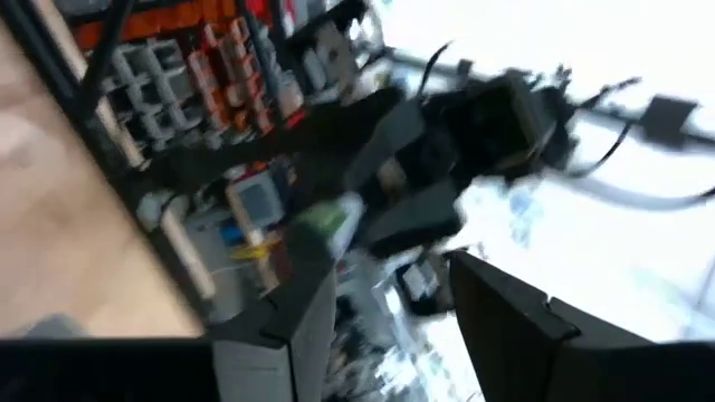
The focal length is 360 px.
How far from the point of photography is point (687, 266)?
2.356 metres

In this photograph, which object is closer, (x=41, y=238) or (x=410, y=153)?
(x=410, y=153)

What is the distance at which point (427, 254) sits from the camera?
0.649ft

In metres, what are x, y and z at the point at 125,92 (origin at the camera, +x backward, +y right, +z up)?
(-1.875, -1.219, 0.579)

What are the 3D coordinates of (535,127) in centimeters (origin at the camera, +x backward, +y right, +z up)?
(-17.8, 8.7, 3.7)

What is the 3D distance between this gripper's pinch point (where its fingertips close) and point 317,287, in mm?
35

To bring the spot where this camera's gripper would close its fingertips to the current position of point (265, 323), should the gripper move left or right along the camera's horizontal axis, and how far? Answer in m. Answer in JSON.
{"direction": "left", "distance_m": 0.027}

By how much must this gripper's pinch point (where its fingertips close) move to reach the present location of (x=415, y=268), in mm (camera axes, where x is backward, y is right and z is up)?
(-97, 21, -19)

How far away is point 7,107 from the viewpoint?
41.5 cm

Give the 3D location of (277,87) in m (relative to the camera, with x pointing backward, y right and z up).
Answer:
(-2.138, -0.481, 0.682)

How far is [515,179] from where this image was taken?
0.630ft

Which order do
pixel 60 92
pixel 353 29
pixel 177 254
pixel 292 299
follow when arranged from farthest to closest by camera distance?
pixel 177 254 > pixel 60 92 > pixel 353 29 > pixel 292 299

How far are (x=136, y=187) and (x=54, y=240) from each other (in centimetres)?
20.7

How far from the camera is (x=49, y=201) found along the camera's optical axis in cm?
43.3

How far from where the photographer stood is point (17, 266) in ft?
1.168

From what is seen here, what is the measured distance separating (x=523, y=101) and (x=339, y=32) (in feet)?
0.326

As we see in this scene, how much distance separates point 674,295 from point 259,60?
306.7 cm

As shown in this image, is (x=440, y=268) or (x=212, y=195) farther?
(x=212, y=195)

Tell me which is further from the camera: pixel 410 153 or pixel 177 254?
pixel 177 254

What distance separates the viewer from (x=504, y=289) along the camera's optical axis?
76mm

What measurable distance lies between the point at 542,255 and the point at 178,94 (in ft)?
9.555

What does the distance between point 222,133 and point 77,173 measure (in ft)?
5.515

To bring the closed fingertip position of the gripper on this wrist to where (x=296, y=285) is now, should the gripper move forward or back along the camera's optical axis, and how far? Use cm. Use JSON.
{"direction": "back", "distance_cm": 2.9}

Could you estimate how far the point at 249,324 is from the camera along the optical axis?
63mm

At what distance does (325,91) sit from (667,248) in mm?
3082

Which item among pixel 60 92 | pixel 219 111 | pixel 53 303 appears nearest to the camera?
pixel 53 303

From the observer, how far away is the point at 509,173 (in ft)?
0.630
